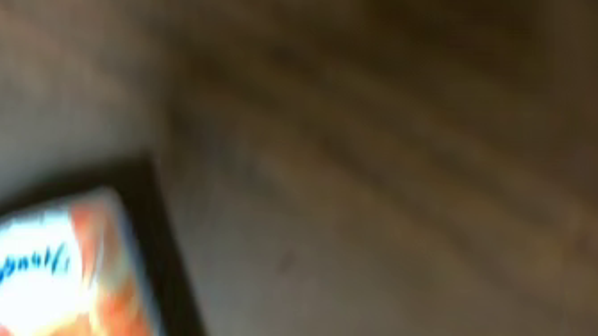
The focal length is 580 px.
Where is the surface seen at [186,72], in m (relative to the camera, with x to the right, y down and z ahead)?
(-0.032, -0.027, 0.164)

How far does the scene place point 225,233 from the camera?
0.557ft

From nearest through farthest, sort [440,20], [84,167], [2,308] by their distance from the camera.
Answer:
[2,308]
[84,167]
[440,20]

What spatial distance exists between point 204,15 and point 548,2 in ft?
0.334

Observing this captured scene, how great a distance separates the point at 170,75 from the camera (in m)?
0.163

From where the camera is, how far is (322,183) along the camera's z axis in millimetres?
175

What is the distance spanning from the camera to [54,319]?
13.3cm

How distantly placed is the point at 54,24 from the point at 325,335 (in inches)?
4.77

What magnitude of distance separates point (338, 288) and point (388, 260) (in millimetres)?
18

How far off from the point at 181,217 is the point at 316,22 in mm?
68

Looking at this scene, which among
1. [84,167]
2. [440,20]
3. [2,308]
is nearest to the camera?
[2,308]

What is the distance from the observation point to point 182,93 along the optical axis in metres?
0.164

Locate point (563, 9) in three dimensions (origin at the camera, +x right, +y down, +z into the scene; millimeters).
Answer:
(77, -46, 188)

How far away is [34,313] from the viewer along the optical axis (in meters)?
0.132

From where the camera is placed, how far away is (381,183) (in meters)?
0.179

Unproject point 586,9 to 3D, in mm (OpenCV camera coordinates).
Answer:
(84, -46, 190)

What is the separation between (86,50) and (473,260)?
0.433 ft

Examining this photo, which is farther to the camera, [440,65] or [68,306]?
[440,65]

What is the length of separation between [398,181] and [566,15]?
69mm

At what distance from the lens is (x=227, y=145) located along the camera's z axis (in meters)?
0.168

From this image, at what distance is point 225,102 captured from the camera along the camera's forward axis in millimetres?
167

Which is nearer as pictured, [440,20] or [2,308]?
[2,308]
